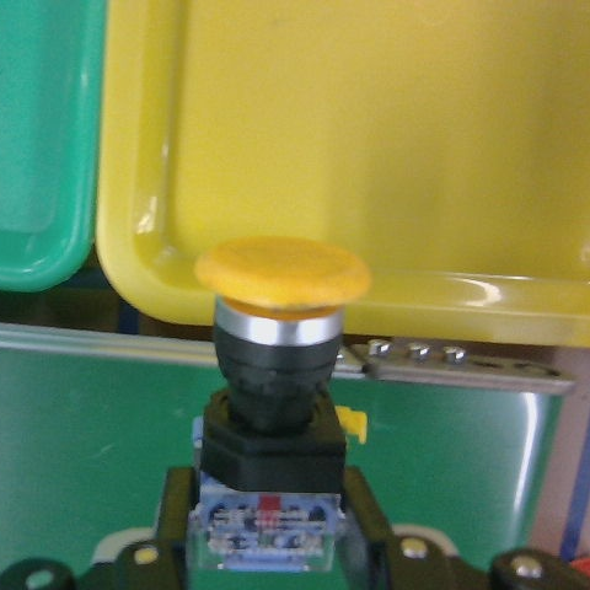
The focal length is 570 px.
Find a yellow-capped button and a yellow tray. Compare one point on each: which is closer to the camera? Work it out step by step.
Yellow-capped button: pixel (275, 273), depth ≈ 12.6 cm
Yellow tray: pixel (429, 135), depth ≈ 25.1 cm
Comparison: 12.6 < 25.1
Answer: yellow-capped button
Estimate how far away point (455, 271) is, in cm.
26.4
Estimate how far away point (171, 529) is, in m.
0.118
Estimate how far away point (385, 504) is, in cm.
21.1
